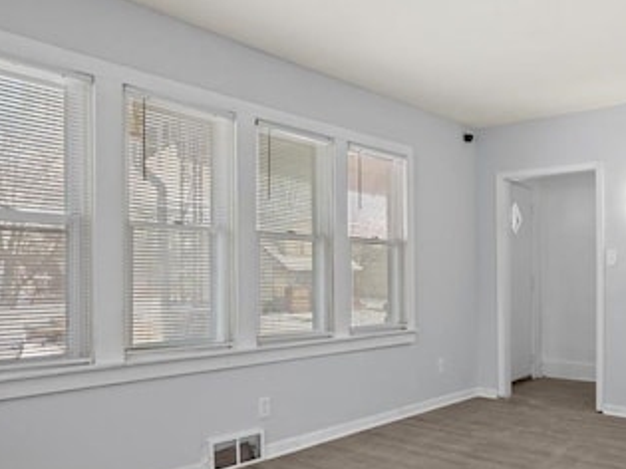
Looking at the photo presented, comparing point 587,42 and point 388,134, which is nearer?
point 587,42

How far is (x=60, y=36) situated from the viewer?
3.35 meters

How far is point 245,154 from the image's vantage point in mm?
4067

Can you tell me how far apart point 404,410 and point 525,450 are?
1.32 m

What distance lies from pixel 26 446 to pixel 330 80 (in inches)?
127

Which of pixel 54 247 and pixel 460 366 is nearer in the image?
pixel 54 247

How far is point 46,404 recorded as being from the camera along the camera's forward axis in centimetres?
312

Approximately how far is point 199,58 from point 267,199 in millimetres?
986

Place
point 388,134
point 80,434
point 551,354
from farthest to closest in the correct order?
point 551,354, point 388,134, point 80,434

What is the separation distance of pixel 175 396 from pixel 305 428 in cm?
110

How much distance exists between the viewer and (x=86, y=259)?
3.34 meters

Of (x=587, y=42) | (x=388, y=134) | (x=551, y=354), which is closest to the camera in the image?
(x=587, y=42)

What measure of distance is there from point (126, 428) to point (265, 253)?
1.44 metres

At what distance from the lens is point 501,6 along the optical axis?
3426mm

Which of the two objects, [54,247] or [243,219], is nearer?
[54,247]

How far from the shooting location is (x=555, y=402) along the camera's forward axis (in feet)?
17.9

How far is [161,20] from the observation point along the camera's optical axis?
12.3ft

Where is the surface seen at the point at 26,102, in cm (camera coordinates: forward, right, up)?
(325, -140, 64)

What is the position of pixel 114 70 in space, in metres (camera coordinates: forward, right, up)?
(3.51, -1.06, 0.88)

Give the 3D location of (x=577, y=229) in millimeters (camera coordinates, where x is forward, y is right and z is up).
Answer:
(6917, 3261, 58)

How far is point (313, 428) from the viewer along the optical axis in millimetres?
4311

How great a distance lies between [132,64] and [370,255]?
7.89ft

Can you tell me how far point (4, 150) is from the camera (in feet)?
10.3
